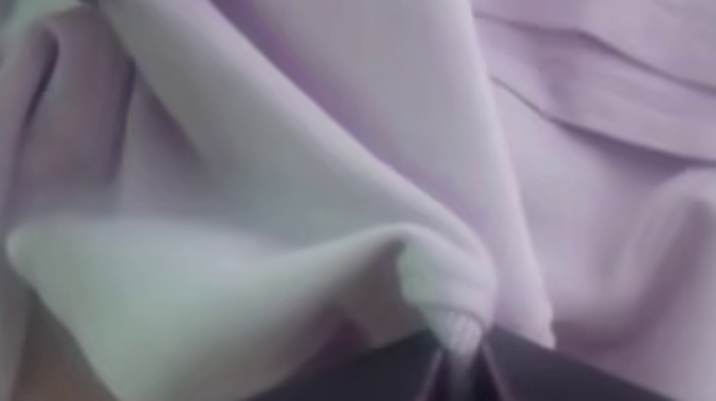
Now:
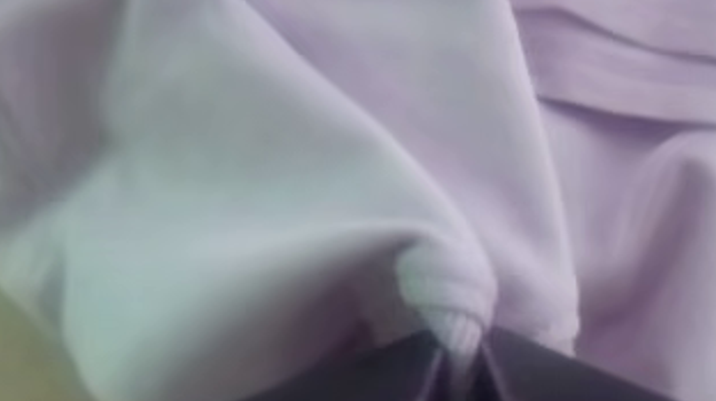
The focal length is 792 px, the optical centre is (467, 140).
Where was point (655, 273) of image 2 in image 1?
[652, 313]
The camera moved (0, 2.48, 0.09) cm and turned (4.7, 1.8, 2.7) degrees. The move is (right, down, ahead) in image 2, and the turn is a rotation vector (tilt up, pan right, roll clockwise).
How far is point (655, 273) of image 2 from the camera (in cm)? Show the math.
Same point in image 1: (652, 313)
Lens distortion: too large to triangulate
Depth: about 18.5 cm
